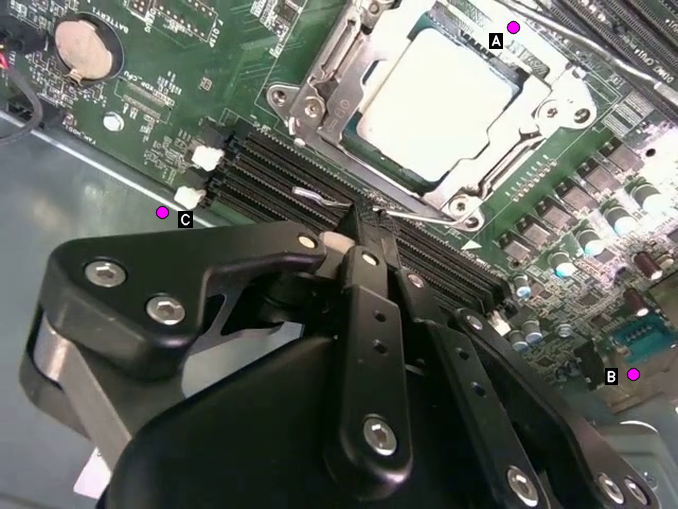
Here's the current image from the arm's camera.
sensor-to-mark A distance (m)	0.133
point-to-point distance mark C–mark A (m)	0.148
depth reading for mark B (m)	0.203
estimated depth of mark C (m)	0.177
